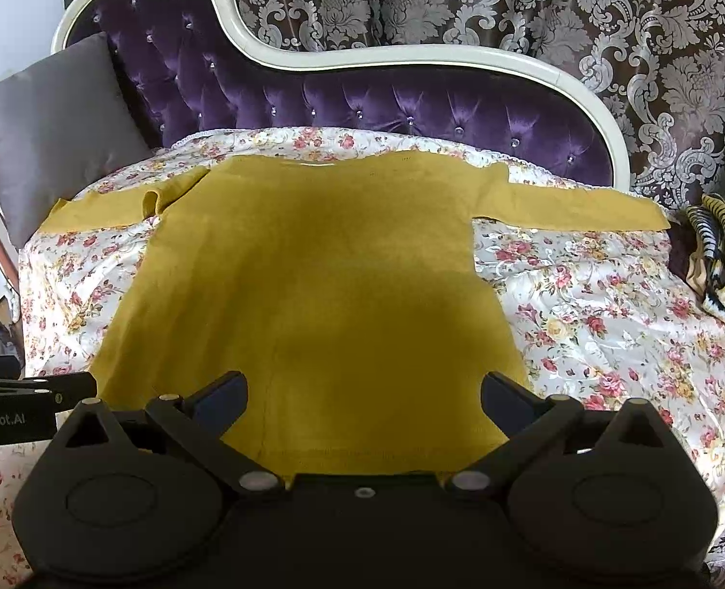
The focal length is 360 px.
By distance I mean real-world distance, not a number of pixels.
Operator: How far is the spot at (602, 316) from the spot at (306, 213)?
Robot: Straight line: 35.0 cm.
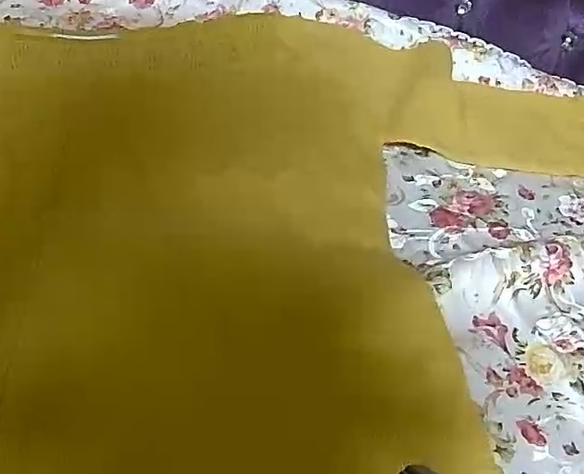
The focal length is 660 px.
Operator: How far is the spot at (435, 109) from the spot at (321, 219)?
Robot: Straight line: 15.7 cm.
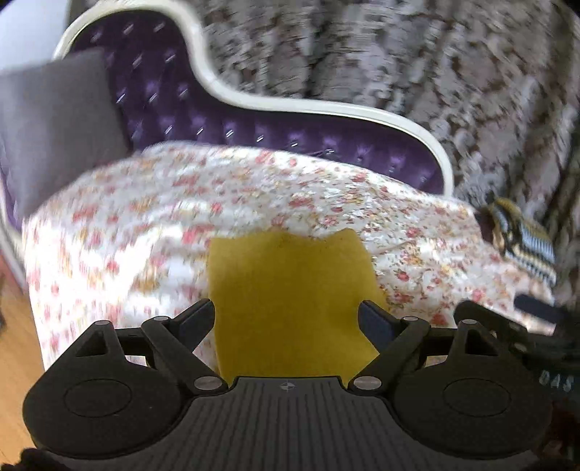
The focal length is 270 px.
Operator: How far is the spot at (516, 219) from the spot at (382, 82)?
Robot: Straight line: 50.3 cm.
